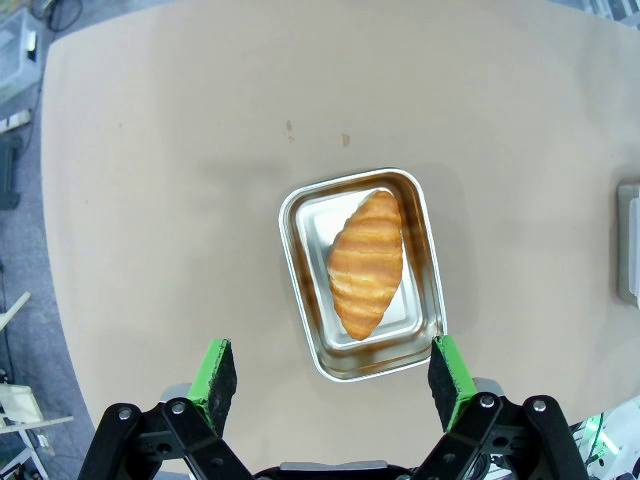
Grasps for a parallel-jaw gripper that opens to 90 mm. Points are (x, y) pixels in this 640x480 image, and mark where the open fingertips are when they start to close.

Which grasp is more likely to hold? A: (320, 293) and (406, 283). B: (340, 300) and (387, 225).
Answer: A

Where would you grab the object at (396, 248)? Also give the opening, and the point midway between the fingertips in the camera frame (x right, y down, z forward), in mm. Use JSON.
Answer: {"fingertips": [[320, 293], [408, 272]], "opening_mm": 89, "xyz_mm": [45, 37, 351]}

